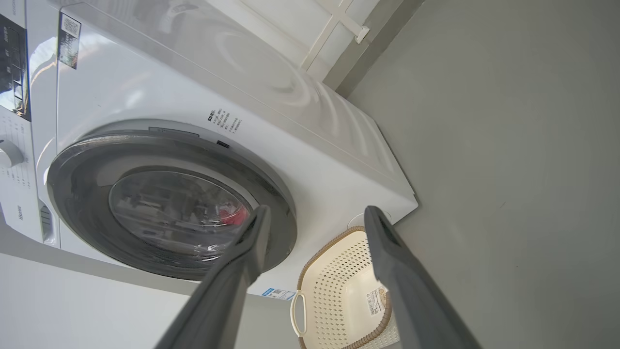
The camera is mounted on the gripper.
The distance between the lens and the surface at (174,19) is 44.4 centimetres.
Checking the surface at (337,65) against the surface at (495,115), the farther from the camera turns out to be the surface at (337,65).
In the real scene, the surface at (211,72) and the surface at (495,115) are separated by 58.7 centimetres, point to point.
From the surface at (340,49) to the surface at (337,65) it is 8.2 centimetres.
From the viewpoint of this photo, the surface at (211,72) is 38.4 centimetres away.
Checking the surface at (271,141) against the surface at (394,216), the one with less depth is the surface at (271,141).
